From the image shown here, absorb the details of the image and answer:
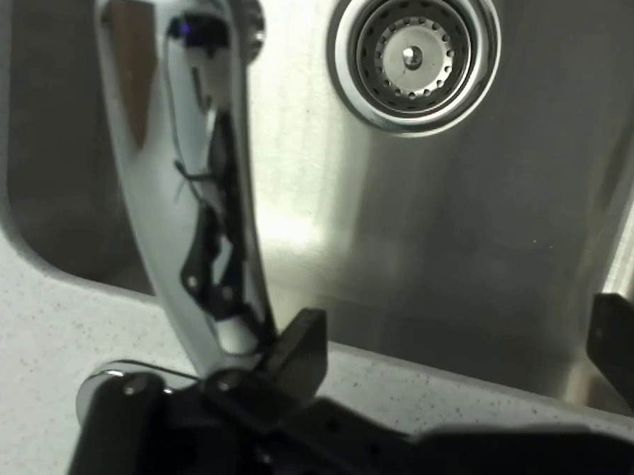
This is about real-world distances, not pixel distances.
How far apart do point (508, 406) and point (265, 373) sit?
0.180 meters

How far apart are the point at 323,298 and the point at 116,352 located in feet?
0.548

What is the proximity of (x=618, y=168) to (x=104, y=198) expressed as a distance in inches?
14.18

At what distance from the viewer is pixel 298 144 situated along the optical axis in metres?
0.393

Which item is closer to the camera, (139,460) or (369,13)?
(139,460)

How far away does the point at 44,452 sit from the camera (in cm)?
30.8

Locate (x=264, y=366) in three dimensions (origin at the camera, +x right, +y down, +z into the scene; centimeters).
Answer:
(-1.2, 2.9, 11.7)

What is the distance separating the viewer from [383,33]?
37.4 cm

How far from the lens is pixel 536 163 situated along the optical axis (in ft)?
1.184

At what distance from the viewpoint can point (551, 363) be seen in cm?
36.1

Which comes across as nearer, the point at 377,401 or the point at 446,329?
the point at 377,401

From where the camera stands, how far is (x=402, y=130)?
378mm

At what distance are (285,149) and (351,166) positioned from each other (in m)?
0.052

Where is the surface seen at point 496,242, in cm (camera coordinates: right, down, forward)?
(13.3, 0.3, 37.6)

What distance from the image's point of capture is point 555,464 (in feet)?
0.278

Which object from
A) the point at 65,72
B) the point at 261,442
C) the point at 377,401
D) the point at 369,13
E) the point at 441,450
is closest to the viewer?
the point at 441,450

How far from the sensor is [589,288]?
1.181 feet
